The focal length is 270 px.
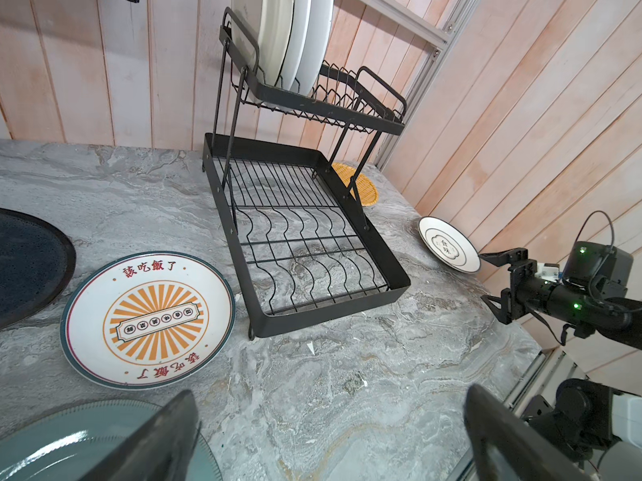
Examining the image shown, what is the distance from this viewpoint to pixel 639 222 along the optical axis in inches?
20.86

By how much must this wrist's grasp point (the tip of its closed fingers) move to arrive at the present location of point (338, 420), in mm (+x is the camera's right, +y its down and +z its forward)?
(21, 167, 253)

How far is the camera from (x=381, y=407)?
378 millimetres

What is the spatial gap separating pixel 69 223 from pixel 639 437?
2.560 feet

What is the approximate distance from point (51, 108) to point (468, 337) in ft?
2.825

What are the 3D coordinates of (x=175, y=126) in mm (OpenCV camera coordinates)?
(-309, -228, 594)

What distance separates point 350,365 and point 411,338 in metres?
0.145

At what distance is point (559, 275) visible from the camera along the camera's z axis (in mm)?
506

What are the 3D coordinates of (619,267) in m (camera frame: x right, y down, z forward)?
(0.446, 0.038, 0.385)

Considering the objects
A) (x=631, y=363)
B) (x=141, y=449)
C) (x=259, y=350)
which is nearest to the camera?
(x=141, y=449)

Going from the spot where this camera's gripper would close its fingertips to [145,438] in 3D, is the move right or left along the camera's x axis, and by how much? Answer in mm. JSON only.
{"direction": "left", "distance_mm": 49}

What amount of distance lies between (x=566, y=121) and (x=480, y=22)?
0.338 meters

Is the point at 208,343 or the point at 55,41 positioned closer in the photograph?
the point at 208,343

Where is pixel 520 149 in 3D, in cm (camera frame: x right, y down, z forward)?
(51.0, -21.6, 67.5)

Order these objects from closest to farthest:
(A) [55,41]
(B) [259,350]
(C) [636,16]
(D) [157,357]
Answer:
(D) [157,357] < (B) [259,350] < (A) [55,41] < (C) [636,16]

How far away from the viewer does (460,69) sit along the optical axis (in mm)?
767

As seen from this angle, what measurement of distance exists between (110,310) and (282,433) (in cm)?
24.9

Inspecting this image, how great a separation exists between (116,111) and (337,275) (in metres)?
0.508

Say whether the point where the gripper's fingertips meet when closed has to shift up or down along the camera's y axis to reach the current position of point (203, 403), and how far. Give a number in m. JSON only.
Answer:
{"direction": "down", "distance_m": 0.121}

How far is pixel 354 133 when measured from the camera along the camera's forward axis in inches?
34.09

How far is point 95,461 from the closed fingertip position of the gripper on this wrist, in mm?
286

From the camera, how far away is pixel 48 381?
27.5cm

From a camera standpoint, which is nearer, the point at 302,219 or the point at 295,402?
the point at 295,402

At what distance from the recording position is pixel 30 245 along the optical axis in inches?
13.57

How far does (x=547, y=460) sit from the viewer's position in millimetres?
59

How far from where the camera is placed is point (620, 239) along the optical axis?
0.553 m

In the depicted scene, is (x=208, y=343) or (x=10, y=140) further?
(x=10, y=140)
